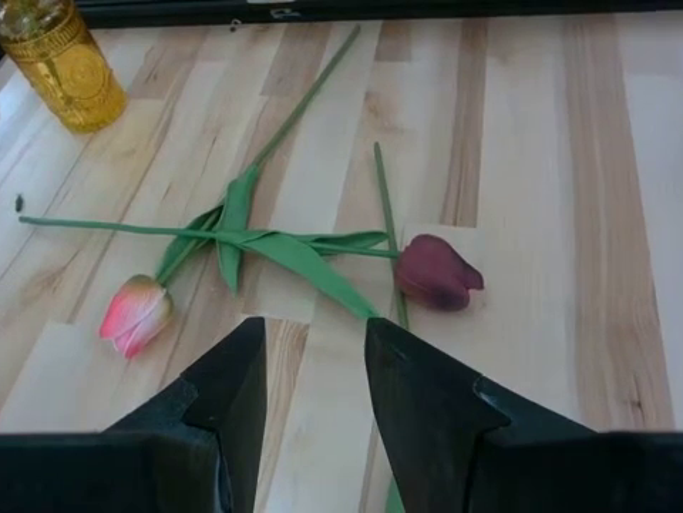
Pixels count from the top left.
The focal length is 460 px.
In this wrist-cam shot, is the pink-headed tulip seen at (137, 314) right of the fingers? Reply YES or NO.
NO.
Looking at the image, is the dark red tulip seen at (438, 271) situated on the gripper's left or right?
Right.
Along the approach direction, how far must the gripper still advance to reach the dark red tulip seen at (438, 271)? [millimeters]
130 millimeters.
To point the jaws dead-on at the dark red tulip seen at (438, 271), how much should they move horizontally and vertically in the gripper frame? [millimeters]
Right by 77 millimeters / down by 33 millimeters.
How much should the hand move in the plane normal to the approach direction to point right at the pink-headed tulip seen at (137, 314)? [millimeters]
Left by 89 millimeters / down by 63 millimeters.
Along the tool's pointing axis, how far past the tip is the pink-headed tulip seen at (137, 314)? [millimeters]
141 millimeters.
